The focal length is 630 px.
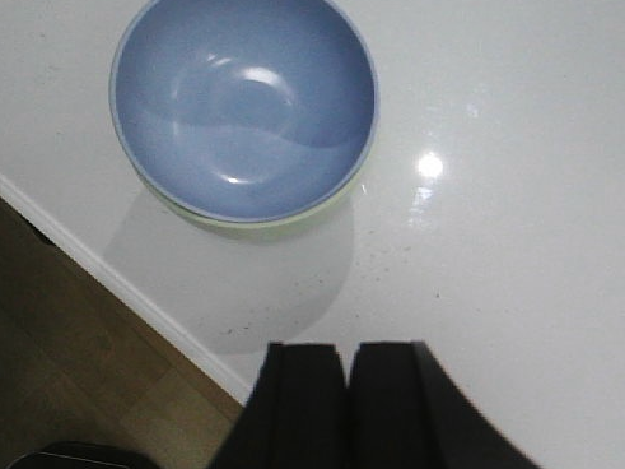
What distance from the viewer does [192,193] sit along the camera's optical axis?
1.116ft

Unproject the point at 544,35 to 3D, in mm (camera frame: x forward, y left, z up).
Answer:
(431, -161, 139)

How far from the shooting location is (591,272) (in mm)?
354

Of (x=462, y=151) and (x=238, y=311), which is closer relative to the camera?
(x=238, y=311)

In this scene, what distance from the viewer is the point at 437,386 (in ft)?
0.32

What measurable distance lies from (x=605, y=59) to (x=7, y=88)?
398mm

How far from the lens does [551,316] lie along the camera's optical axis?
0.34 meters

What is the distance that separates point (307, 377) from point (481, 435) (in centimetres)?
2.9

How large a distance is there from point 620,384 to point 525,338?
5.2cm

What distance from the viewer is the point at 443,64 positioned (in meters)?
0.42

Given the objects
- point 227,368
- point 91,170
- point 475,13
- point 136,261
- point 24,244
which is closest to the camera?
point 227,368

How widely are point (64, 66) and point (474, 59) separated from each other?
0.27 meters

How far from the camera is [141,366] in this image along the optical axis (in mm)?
1093

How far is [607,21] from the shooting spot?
436mm

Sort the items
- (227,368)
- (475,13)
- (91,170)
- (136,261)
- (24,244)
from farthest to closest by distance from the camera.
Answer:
(24,244) > (475,13) > (91,170) > (136,261) > (227,368)

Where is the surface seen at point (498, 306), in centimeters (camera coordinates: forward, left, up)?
(34.6, -10.3, -4.0)

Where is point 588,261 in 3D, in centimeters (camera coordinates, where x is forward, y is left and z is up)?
(35.7, -15.9, -1.6)

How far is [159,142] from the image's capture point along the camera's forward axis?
34.5 cm

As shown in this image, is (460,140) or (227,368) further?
(460,140)

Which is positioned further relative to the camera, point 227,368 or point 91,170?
point 91,170

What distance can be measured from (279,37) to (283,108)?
41 mm

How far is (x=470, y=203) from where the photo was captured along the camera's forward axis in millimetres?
374

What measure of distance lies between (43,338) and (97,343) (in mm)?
94
